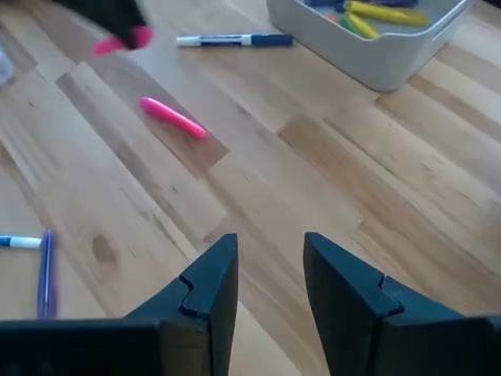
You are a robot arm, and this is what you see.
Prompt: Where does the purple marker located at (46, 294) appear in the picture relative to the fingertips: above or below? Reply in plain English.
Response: The purple marker located at (46, 294) appears below the fingertips in the picture.

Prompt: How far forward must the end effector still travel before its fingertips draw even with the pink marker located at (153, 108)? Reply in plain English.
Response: Looking down the gripper's axis, the fingertips are behind the pink marker located at (153, 108) by 10.7 inches.

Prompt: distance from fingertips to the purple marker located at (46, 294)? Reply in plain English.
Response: Measured at the fingertips, my distance to the purple marker located at (46, 294) is 11.0 inches.

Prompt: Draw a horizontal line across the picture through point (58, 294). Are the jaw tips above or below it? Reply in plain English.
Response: In the picture, the jaw tips are above point (58, 294).

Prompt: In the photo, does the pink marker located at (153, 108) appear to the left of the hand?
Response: Yes.

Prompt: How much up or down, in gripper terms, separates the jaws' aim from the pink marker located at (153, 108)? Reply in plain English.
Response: Measured in the wrist cam image, the pink marker located at (153, 108)'s vertical distance from the end effector's aim line is 0.4 inches up.

